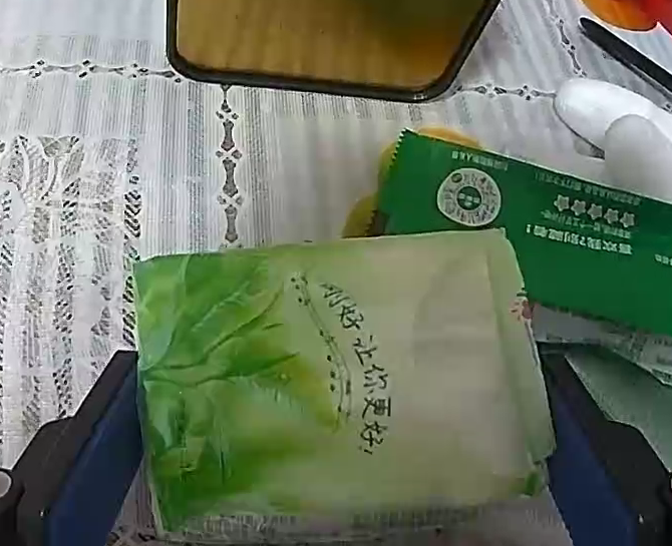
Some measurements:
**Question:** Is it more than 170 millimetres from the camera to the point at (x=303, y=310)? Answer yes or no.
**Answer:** no

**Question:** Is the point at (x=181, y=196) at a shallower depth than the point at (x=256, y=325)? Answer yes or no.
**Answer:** no

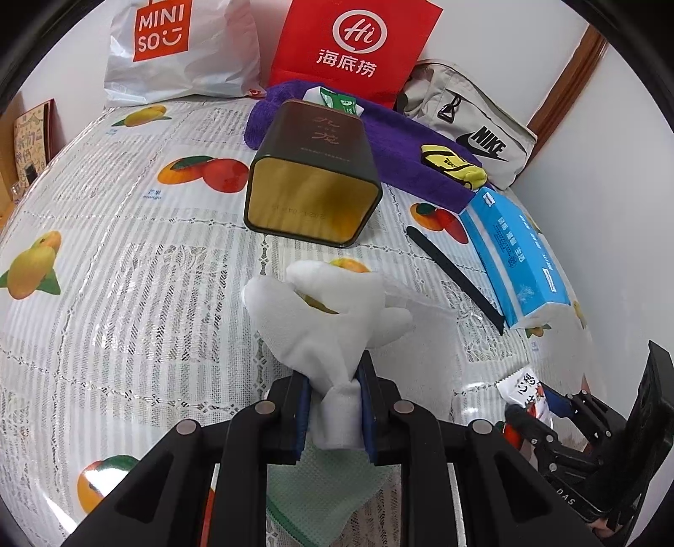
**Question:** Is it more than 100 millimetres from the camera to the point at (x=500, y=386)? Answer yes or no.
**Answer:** yes

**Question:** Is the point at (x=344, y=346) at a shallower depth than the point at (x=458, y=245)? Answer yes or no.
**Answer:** yes

